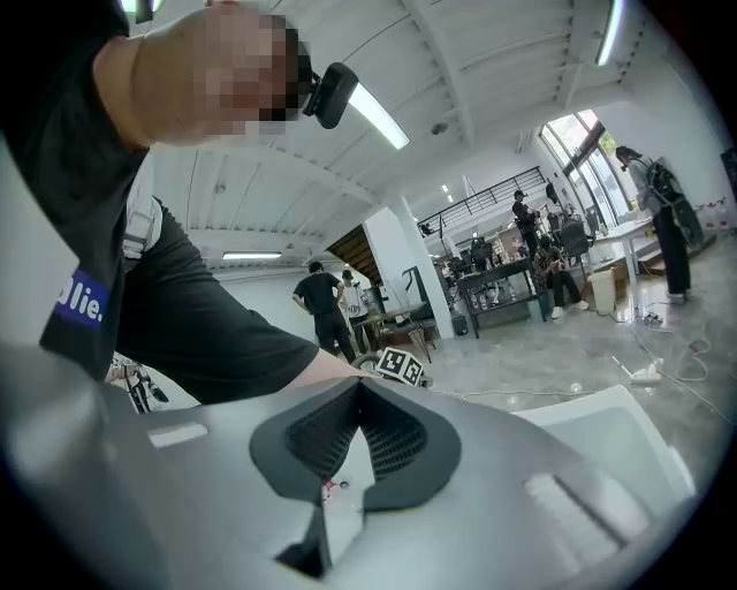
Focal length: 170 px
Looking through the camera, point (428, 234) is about 8.2 m away.
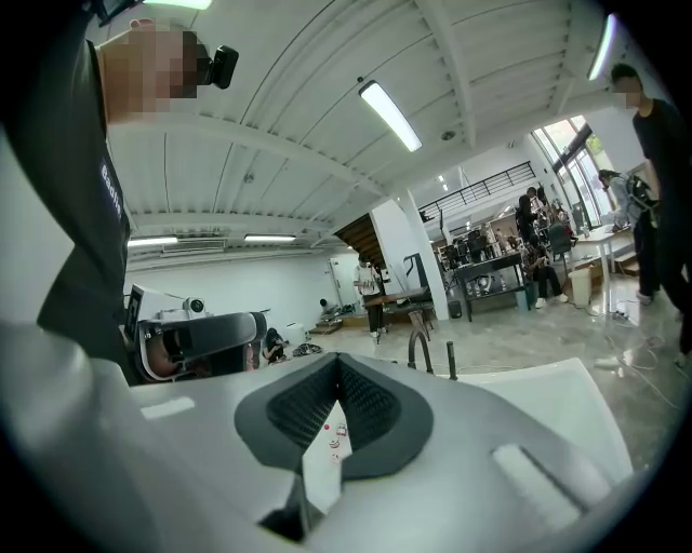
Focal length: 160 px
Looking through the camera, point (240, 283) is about 3.7 m away.
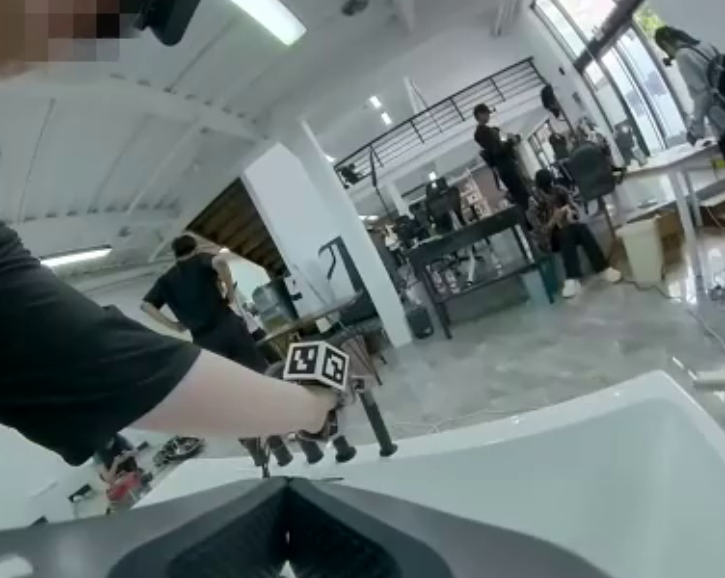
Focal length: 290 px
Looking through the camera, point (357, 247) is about 3.0 m away.
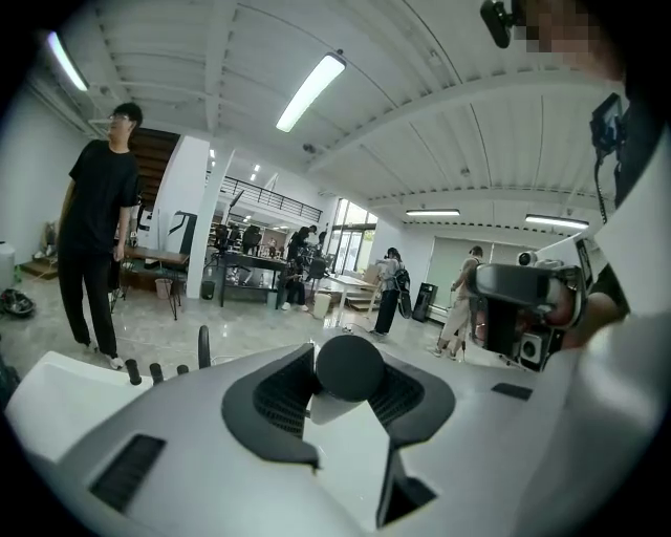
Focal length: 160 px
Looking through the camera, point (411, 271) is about 4.9 m away.
